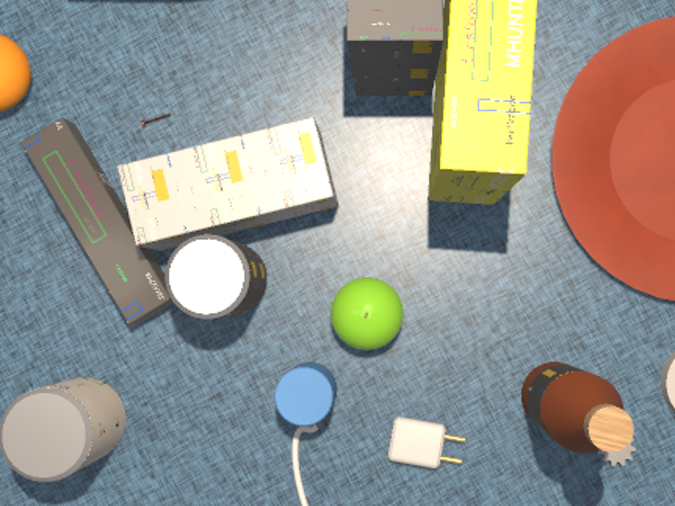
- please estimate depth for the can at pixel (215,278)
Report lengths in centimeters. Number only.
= 79.6
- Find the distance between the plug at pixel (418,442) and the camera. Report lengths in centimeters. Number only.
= 88.8
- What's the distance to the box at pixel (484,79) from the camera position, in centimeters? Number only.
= 68.7
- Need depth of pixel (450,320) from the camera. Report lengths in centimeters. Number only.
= 90.6
